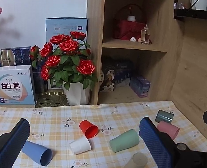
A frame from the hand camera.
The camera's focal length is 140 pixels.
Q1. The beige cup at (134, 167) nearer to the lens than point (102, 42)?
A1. Yes.

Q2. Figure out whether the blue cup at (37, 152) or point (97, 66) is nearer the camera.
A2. Comparing point (97, 66) with the blue cup at (37, 152), the nearer to the camera is the blue cup at (37, 152).

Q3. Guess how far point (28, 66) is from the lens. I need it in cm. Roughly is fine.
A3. The depth of point (28, 66) is 68 centimetres.

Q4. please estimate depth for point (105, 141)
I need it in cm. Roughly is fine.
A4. Point (105, 141) lies at roughly 54 centimetres from the camera.

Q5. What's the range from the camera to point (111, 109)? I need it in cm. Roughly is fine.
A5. Along the camera's viewing axis, point (111, 109) is 75 centimetres out.

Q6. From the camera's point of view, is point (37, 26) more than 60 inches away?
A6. No.

